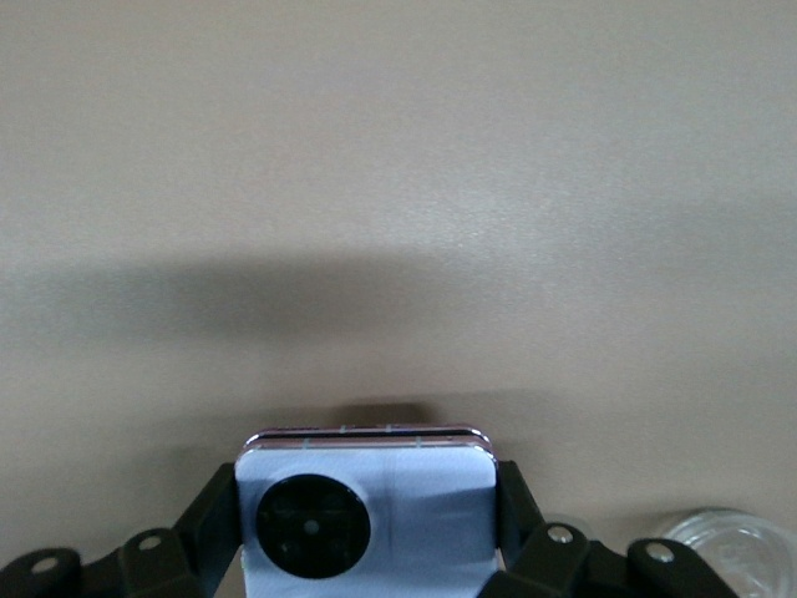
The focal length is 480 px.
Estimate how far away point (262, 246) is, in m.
0.168
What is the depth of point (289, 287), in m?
0.169
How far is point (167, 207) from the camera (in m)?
0.166
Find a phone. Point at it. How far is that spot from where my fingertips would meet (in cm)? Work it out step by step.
Where the fingertips would meet: pixel (369, 476), depth ≈ 16.4 cm
Phone: pixel (366, 517), depth ≈ 12.5 cm
Ahead = object depth - fingertip depth = 12.5 - 16.4 = -3.9 cm
Right of the fingertips ≈ 0.2 cm
Down from the fingertips ≈ -0.3 cm
Total distance = sqrt(ahead^2 + right^2 + down^2) = sqrt((-3.9)^2 + 0.2^2 + (-0.3)^2) = 3.9 cm
